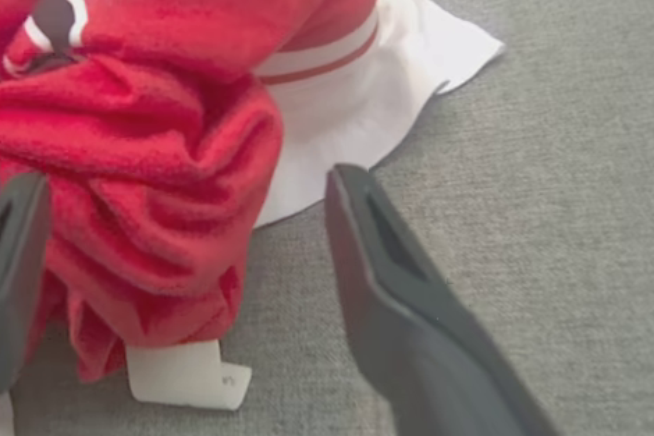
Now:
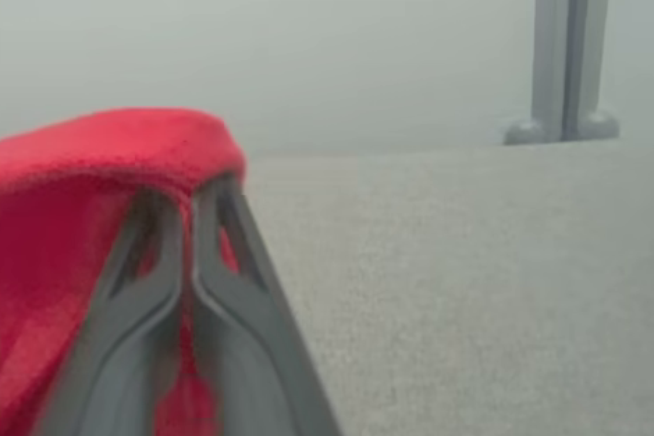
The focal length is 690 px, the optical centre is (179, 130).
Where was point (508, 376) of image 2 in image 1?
out of view
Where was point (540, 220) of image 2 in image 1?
out of view
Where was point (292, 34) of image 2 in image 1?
out of view
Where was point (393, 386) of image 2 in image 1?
out of view
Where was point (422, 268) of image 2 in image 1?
out of view
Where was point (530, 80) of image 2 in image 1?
out of view
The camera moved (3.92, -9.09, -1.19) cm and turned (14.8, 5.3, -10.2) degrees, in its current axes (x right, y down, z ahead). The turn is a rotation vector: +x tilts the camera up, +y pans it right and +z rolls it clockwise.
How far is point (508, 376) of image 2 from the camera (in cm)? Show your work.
Match in image 1: out of view, so can't triangulate
Depth by eye: about 26.7 cm
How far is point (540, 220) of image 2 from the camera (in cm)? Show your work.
Match in image 1: out of view, so can't triangulate
Depth by eye: about 35.8 cm
